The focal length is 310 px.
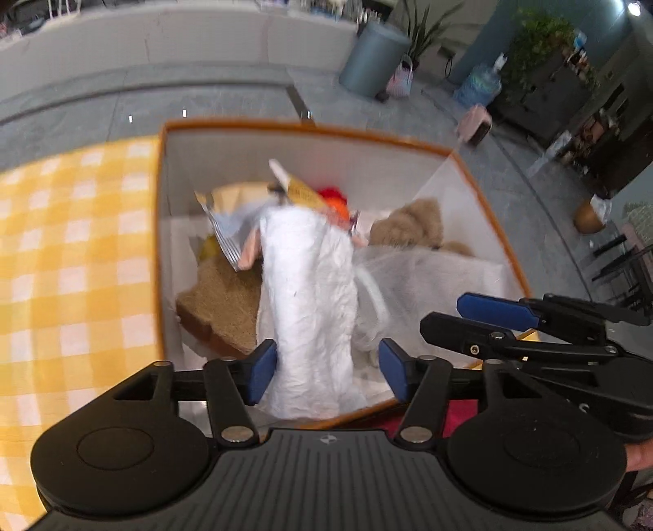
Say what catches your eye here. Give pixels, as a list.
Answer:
- orange-rimmed box (163, 228)
- snack packet (302, 191)

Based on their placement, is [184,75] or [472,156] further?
[472,156]

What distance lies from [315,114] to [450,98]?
4.613 feet

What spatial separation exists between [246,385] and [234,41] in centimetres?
150.7

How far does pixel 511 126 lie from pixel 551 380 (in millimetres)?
3149

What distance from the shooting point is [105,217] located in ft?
0.809

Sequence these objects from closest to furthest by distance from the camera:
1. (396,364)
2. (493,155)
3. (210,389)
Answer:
(210,389) → (396,364) → (493,155)

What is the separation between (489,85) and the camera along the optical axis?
173.8 cm

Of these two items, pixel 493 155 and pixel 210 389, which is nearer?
pixel 210 389

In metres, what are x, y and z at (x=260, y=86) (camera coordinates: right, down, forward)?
(-0.298, -0.816, 1.147)

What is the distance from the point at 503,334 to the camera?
5.11 inches

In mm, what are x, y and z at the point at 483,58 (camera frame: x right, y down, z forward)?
(1209, -1663, 1722)

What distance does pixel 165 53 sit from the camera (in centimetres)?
95.8

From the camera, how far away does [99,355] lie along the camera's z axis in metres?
0.193

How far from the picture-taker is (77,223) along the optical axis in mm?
231

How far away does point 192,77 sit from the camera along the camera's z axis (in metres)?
1.037

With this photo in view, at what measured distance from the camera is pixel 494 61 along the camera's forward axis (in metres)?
1.686

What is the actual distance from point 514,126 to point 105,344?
3.304m
